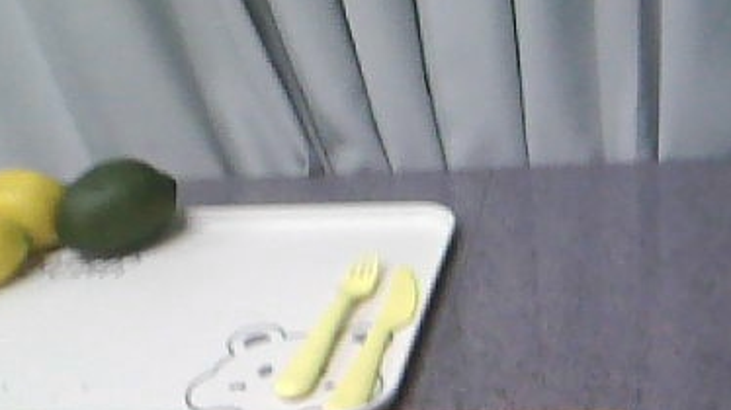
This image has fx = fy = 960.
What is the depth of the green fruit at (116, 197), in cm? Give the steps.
True span ~ 6.9 cm
Opposite edges: (116, 159), (116, 254)
Apparent span = 254 - 159 = 95 px
Distance = focal length * true span / apparent span = 960 * 6.9 / 95 = 69.7 cm
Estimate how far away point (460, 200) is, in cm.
76.0
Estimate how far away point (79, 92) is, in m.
0.81
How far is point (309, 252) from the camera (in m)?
0.69
